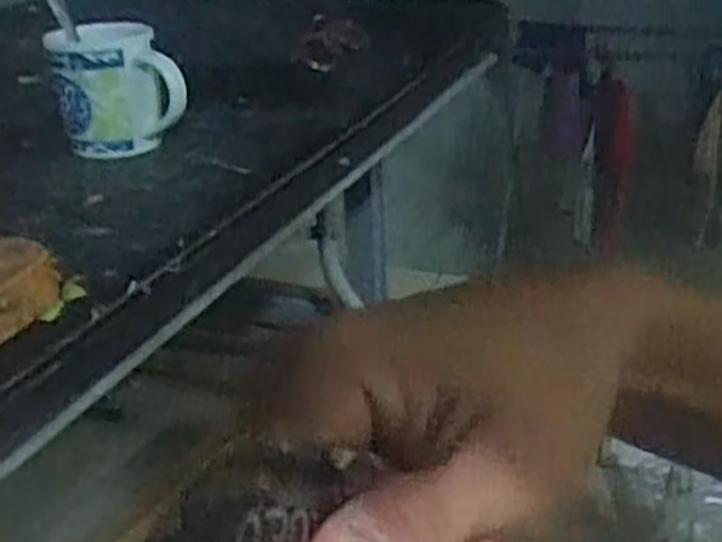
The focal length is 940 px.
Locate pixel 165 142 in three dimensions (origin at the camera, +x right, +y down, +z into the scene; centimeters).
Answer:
(-15.7, -10.2, 75.9)

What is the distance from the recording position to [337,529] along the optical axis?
0.574ft

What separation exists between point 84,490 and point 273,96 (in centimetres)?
87.4

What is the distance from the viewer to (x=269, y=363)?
5.266 feet

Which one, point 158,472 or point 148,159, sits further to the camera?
point 158,472

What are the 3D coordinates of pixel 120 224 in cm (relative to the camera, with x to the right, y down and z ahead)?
(-15.8, -3.1, 62.0)

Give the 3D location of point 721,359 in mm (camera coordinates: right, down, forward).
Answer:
(110, 27, 285)

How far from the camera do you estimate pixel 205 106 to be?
0.84 meters

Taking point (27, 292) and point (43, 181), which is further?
point (43, 181)

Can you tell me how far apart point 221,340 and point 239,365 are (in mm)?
94

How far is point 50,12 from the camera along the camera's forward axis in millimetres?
793

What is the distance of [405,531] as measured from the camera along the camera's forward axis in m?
0.18

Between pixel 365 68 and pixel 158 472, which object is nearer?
pixel 365 68

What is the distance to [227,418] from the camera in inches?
66.85

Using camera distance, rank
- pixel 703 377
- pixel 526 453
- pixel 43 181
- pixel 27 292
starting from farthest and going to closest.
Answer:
pixel 43 181 → pixel 27 292 → pixel 703 377 → pixel 526 453

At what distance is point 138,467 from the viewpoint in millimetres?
1613

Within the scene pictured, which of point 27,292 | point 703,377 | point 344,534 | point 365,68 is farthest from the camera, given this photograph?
point 365,68

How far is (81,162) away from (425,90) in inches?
17.64

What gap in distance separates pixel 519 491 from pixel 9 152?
694mm

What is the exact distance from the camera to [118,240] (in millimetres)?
600

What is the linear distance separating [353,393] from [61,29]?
3.099 ft

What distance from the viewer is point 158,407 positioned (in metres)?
1.64

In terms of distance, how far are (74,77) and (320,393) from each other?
3.270 ft
